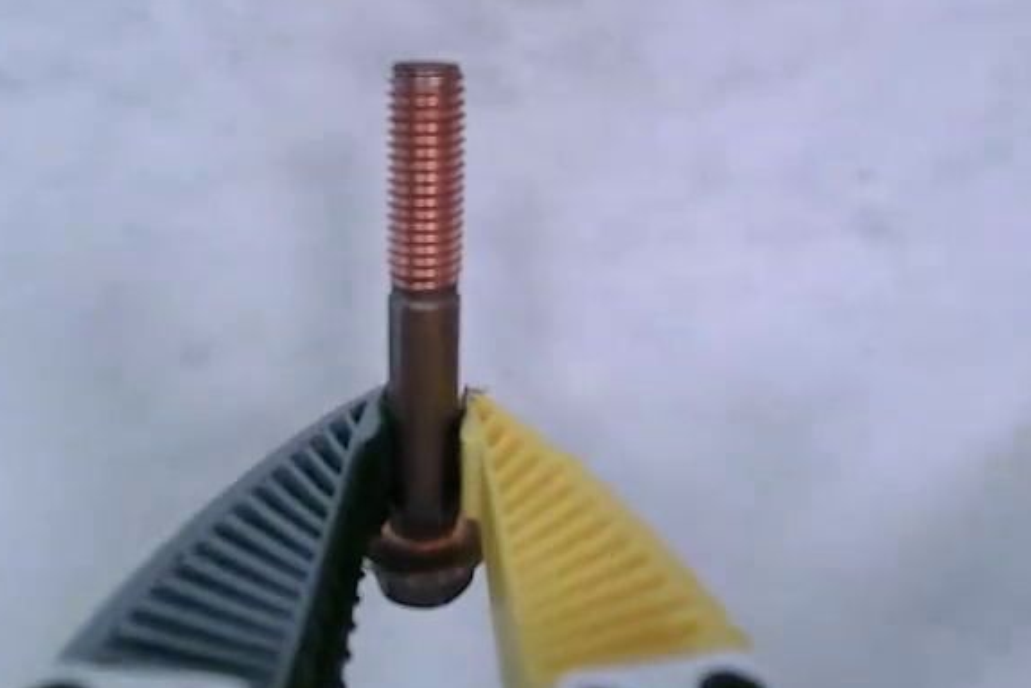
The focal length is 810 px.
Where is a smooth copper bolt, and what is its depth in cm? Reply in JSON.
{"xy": [424, 554], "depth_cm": 12.6}
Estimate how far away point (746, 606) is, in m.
0.197
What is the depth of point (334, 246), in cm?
17.1
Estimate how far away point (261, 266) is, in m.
0.174
